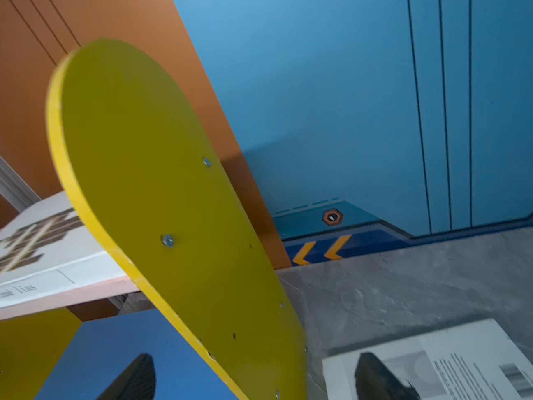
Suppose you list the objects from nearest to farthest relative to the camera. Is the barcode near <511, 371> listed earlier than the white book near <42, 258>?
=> no
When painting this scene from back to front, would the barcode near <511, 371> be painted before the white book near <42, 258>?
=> yes
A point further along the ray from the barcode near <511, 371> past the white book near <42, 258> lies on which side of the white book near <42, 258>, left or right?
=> left
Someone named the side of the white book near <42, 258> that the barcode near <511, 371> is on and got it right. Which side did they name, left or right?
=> right
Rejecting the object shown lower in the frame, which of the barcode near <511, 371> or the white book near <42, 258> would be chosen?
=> the white book
